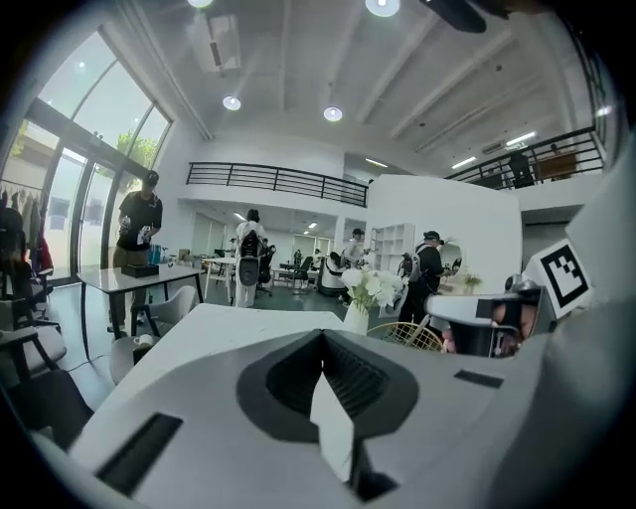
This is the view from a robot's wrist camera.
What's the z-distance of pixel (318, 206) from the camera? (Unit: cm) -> 448.5
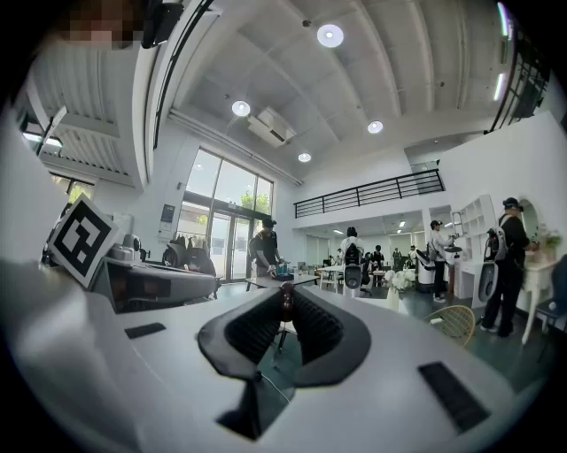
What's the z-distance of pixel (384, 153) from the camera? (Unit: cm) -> 425.0
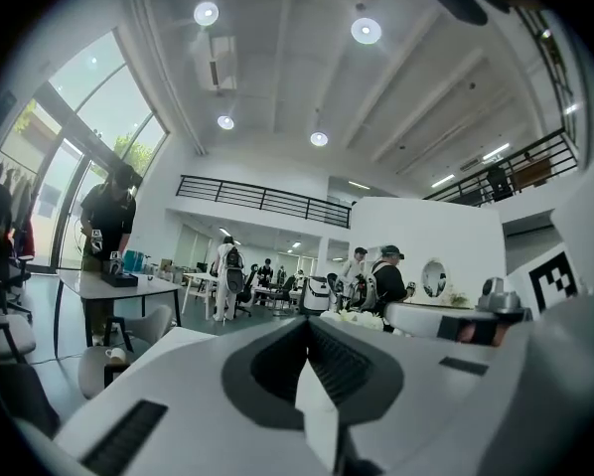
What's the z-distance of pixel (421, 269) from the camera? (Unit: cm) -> 208.5
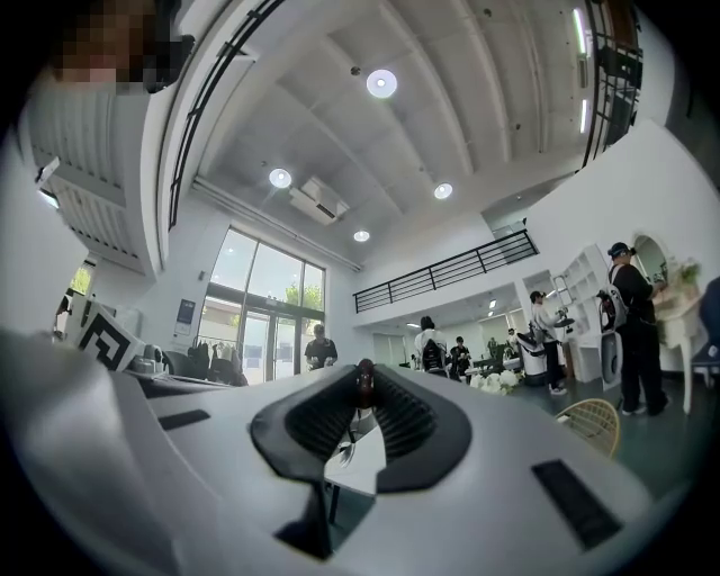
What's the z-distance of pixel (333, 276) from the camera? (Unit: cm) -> 644.0
